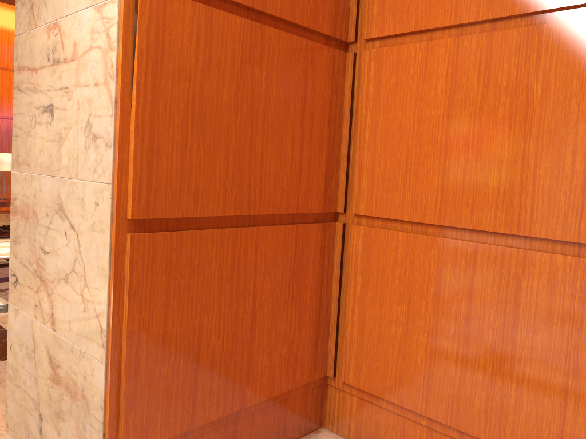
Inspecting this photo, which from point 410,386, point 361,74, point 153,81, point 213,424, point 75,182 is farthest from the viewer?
point 361,74

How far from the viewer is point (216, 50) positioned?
183 centimetres

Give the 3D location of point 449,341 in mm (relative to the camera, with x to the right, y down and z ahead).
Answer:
(627, 571, 2031)

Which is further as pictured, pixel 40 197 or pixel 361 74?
pixel 361 74

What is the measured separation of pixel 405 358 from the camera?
217cm

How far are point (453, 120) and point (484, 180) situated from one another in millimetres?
272

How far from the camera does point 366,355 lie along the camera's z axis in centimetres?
231

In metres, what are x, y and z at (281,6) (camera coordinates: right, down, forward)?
(-0.05, -0.78, 2.05)

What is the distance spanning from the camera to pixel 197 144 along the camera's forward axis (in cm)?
181

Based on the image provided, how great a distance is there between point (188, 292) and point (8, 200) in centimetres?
734

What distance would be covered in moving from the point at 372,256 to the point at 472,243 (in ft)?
1.55

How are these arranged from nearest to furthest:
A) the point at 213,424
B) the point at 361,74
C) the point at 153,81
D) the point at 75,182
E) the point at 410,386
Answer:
the point at 153,81, the point at 75,182, the point at 213,424, the point at 410,386, the point at 361,74

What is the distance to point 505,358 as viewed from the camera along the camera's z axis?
188 cm

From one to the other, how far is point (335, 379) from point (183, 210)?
4.02 feet

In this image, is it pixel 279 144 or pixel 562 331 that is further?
pixel 279 144

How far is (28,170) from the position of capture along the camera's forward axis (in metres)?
2.14

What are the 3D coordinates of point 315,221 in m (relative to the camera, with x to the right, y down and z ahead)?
(0.10, 0.10, 2.35)

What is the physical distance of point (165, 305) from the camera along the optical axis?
1.77 m

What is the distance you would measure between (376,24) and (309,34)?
0.31m

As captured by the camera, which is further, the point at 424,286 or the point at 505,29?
the point at 424,286

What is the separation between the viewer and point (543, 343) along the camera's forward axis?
5.87 feet

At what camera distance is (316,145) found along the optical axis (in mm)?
2274

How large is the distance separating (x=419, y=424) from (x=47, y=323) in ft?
5.21
